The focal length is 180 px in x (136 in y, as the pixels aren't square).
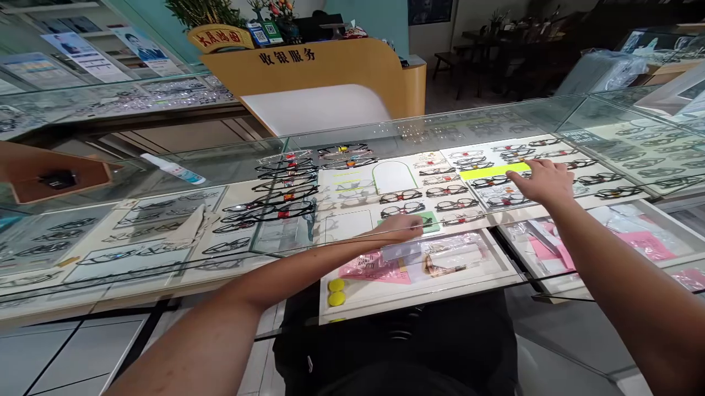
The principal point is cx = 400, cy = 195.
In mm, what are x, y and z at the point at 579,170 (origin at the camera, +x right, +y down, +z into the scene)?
(676, -126, 662)

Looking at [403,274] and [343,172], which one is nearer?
[403,274]

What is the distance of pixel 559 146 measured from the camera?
29.93 inches

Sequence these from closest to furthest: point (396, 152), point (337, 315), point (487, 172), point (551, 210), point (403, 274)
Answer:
point (551, 210) → point (337, 315) → point (403, 274) → point (487, 172) → point (396, 152)

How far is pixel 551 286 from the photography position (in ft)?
1.45

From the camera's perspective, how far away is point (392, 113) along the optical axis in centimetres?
154.9

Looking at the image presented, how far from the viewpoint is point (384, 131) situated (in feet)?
3.08

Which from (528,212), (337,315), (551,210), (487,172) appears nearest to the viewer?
(551,210)

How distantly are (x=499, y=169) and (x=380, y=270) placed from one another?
2.084 feet

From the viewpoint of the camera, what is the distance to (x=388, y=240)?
369 millimetres

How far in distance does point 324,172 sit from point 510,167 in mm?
754

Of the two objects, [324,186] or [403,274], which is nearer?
[403,274]

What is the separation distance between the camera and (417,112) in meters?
1.66

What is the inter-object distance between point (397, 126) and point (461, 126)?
33.4 centimetres

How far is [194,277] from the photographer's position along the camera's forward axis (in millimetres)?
503

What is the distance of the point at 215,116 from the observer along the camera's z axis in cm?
161.6

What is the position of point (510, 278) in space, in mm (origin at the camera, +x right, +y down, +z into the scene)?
(283, 285, 455)

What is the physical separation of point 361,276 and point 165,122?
113.96 inches

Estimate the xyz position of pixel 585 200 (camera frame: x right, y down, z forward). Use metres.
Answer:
(0.622, 0.018, 0.592)

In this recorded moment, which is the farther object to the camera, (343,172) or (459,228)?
(343,172)

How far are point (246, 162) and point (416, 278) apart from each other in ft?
3.39

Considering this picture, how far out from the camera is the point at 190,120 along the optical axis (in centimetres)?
167.6

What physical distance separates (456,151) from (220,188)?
1039 millimetres
